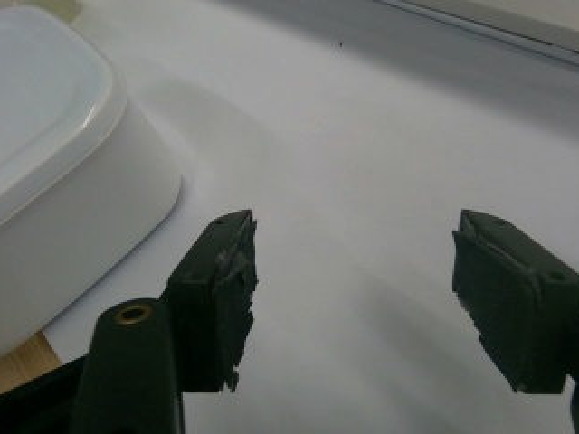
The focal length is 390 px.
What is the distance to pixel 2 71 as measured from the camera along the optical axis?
0.157 m

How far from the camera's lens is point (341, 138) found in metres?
0.186

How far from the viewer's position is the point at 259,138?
198 mm

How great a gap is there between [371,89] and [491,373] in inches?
5.49

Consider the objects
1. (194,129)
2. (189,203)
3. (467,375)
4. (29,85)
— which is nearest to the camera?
(467,375)

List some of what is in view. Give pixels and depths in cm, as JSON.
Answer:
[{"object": "white box", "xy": [28, 163], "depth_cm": 12.6}]

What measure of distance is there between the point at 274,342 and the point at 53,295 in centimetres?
9.0

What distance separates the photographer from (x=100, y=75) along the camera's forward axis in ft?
0.460

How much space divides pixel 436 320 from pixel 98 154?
130 millimetres

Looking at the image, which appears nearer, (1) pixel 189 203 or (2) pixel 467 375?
(2) pixel 467 375

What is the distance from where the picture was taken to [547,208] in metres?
0.144

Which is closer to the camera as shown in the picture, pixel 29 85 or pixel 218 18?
pixel 29 85

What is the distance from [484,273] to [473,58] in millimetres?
150

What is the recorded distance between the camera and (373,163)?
0.174m

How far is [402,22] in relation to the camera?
216mm

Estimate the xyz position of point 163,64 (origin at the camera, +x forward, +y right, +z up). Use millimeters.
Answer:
(248, -77, 94)

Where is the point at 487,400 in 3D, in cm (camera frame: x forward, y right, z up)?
(11.9, 6.3, -5.8)

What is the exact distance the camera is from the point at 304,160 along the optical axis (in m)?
0.184
